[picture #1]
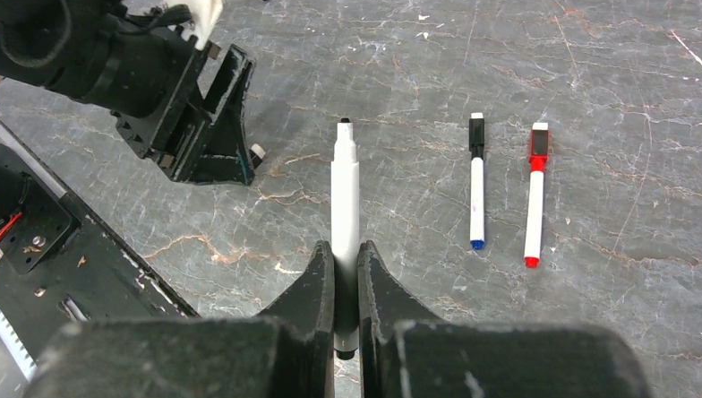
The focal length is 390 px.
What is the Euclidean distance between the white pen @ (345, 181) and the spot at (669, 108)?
29.8 centimeters.
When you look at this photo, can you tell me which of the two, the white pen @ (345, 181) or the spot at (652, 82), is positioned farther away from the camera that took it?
The spot at (652, 82).
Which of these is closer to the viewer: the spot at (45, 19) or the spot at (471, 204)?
The spot at (45, 19).
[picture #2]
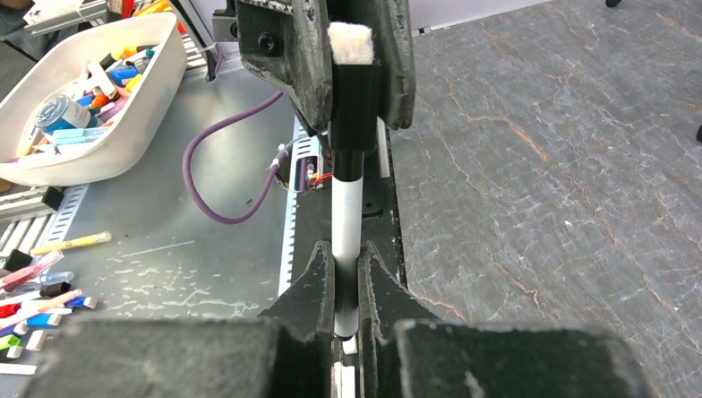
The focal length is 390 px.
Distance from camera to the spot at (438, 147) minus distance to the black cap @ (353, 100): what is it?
37.0 centimeters.
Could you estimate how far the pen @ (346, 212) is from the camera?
11.8 centimeters.
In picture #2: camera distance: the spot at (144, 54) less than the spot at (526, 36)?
No.
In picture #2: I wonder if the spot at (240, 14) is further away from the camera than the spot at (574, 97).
No.
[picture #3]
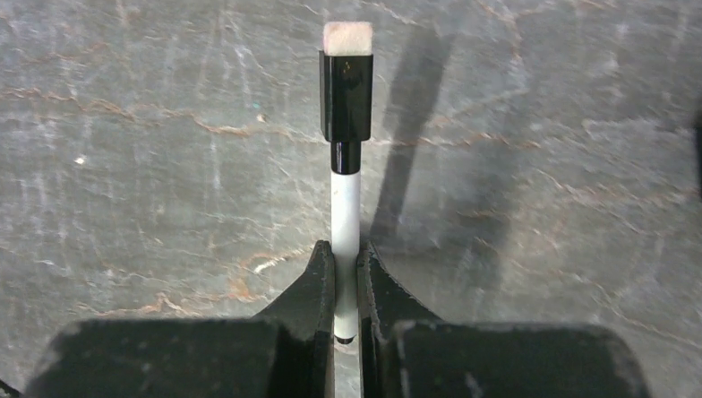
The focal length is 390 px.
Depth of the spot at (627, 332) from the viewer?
12.8 centimeters.
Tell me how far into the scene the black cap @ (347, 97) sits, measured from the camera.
10.0 centimeters.
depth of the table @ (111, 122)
18.3 centimeters.
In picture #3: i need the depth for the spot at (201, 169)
17.1 centimeters.
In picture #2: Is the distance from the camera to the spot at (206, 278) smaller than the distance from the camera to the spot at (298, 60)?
No.
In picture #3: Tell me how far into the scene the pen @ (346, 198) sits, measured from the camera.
11.4 centimeters.
